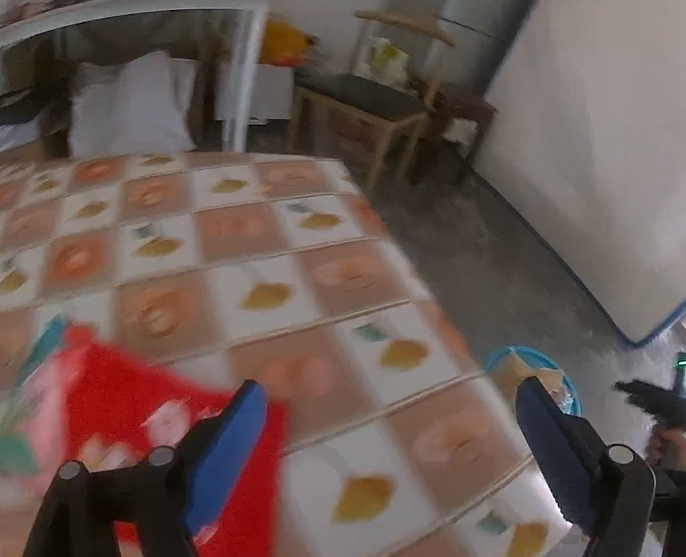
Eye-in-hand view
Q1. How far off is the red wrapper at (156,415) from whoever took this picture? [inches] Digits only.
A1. 8.7

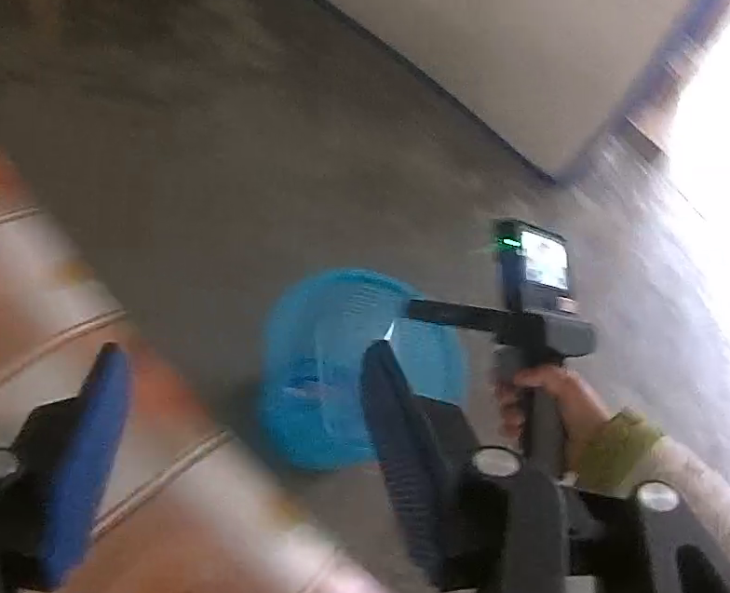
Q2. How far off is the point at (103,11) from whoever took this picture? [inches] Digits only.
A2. 45.6

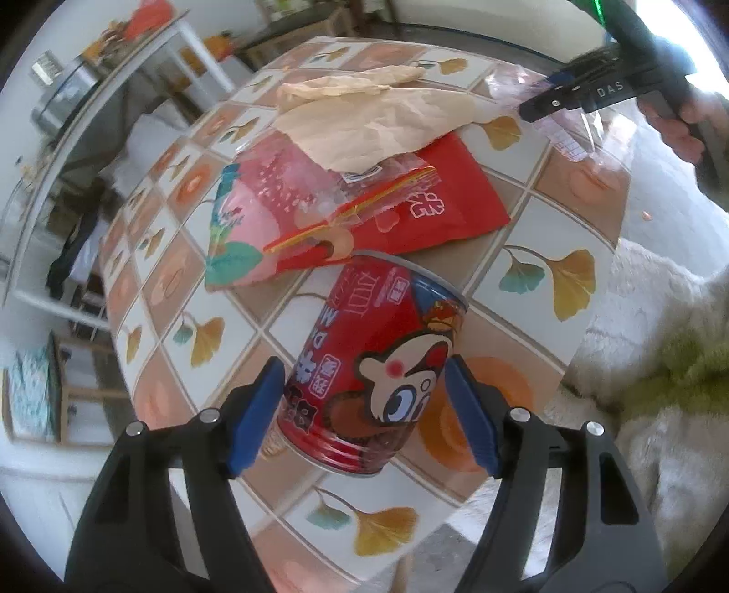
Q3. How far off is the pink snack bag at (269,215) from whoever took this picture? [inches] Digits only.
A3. 7.4

